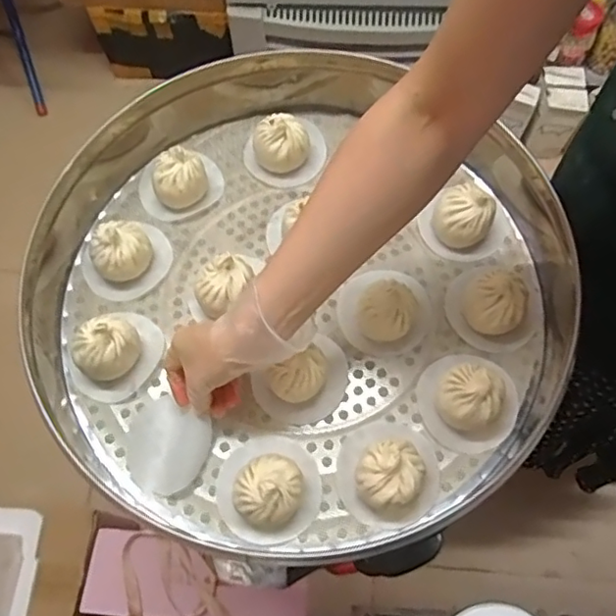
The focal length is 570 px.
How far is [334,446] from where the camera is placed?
0.550 meters

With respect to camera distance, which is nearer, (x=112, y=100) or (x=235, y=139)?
(x=235, y=139)

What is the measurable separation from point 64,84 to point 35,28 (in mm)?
224

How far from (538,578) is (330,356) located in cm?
85.1

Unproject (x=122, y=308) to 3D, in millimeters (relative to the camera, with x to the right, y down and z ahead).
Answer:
(-198, 1, 614)

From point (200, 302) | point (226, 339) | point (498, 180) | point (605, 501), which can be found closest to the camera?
point (226, 339)

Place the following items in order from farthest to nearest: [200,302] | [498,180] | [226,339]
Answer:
[498,180], [200,302], [226,339]

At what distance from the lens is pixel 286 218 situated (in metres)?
0.602

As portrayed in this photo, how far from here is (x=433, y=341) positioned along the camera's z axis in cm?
58.8

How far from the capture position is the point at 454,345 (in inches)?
22.96

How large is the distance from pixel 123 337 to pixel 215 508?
181mm

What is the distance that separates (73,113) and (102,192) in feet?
3.599

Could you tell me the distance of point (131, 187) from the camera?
2.208ft

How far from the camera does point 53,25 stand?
1.668 m

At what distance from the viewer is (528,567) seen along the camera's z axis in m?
1.140

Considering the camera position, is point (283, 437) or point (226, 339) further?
point (283, 437)

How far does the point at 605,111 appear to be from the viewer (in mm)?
514

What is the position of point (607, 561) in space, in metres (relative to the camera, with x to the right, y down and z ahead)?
(0.596, 0.504, 1.143)

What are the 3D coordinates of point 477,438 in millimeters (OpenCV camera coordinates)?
(159, 123, 541)

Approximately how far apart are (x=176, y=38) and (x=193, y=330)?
1.208 metres

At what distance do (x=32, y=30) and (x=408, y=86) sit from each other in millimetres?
1650

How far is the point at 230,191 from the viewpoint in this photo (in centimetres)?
66.9

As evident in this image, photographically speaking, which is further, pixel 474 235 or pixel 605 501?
pixel 605 501
